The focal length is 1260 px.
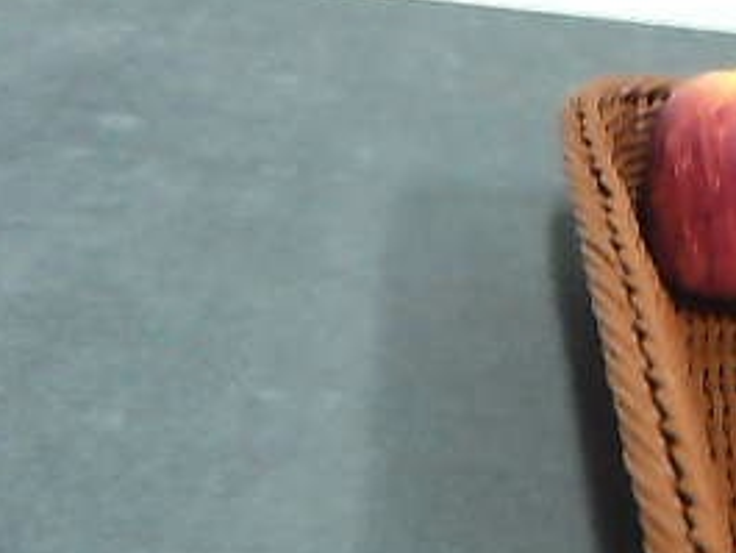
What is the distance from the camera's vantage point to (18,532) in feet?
1.043

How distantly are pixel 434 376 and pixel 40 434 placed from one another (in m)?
0.110

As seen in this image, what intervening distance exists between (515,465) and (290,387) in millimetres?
73

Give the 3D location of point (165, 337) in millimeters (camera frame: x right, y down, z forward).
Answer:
(-60, 19, 399)

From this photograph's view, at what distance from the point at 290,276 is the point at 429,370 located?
0.072 m

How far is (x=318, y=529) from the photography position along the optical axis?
1.049 ft

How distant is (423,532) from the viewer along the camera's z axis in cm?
31.9

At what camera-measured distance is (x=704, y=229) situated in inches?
14.95

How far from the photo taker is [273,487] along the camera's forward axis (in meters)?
0.334

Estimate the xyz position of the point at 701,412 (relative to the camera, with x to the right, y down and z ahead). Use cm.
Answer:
(9.5, 3.9, 35.2)

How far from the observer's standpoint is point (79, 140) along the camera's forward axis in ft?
1.733

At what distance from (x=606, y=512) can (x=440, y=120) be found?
0.904 ft

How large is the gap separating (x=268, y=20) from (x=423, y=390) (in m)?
0.346

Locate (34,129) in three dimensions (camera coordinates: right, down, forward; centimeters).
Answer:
(-12.8, -5.6, 53.5)

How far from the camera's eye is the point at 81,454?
346mm

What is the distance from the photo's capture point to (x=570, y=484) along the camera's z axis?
1.103 ft

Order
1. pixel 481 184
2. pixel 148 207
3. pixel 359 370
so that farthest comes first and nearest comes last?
pixel 481 184 → pixel 148 207 → pixel 359 370

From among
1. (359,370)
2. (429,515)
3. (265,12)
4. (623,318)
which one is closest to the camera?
(623,318)

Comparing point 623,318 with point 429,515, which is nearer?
point 623,318

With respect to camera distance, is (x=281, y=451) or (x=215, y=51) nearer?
(x=281, y=451)

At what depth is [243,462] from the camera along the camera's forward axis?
0.343m

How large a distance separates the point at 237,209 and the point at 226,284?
56mm
